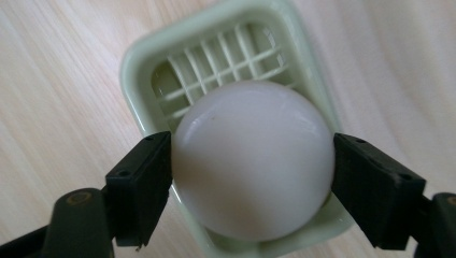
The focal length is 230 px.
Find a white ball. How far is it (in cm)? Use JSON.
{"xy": [254, 148], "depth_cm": 7.7}
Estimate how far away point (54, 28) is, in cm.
13.0
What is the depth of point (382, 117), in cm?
13.3
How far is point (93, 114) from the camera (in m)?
0.139
